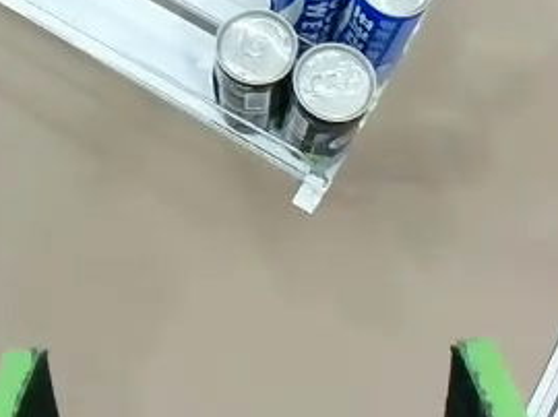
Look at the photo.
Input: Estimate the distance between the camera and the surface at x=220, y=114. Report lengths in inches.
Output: 22.0 inches
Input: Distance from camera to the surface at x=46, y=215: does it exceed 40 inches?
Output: nope
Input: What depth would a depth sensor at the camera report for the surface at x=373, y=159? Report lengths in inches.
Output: 22.7 inches
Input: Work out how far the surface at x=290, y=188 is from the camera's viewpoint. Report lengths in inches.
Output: 22.3 inches
